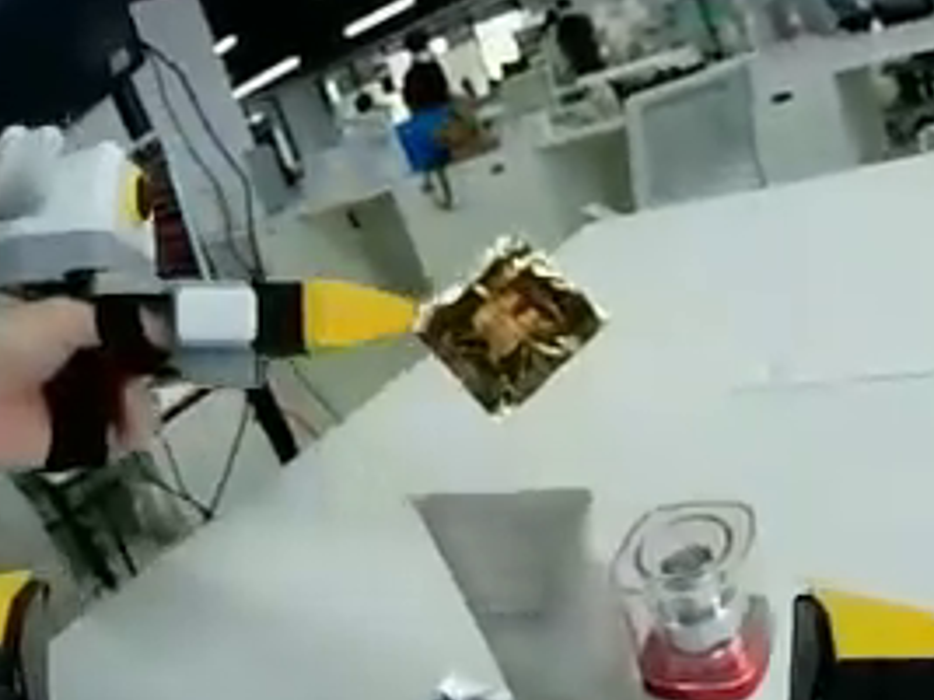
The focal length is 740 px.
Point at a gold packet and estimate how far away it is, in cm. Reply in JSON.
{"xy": [515, 323], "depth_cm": 29.7}
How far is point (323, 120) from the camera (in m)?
5.48
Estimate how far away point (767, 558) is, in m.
0.36
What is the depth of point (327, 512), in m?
0.64
